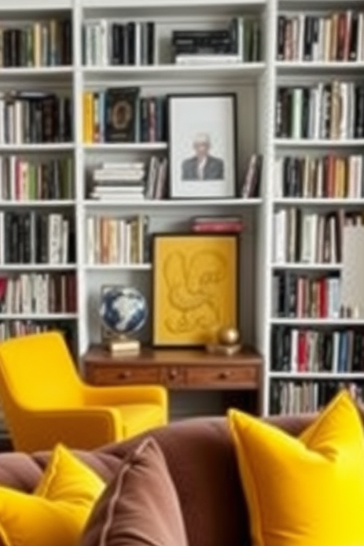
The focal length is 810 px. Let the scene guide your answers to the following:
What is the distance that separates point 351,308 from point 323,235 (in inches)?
61.2

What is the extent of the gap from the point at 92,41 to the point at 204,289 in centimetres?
145

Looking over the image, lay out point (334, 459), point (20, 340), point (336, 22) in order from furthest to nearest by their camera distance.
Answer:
1. point (336, 22)
2. point (20, 340)
3. point (334, 459)

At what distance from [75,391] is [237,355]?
0.94 metres

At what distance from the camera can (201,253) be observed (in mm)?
4622

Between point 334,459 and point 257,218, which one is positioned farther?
point 257,218

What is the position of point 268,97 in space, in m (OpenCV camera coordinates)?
(0.45, -0.90, 4.41)

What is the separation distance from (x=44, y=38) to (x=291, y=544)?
3413 millimetres

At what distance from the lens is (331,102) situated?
446 centimetres

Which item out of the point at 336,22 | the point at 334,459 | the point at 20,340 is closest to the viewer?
the point at 334,459

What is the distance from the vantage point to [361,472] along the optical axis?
1993 millimetres

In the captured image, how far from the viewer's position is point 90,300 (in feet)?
15.4

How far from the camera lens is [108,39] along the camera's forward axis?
4.48 m

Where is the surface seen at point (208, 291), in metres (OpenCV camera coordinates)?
(0.15, 0.11, 4.63)

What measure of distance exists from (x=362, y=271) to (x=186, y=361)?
1.50 meters

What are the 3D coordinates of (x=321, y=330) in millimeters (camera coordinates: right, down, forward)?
(770, 319, 4508)

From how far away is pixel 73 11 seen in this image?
4.44m

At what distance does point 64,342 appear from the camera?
412 centimetres

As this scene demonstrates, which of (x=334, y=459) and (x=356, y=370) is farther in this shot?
(x=356, y=370)

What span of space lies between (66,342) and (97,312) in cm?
31

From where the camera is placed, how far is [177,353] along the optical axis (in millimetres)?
4400

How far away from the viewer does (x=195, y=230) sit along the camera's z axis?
4.63m

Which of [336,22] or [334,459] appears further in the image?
[336,22]
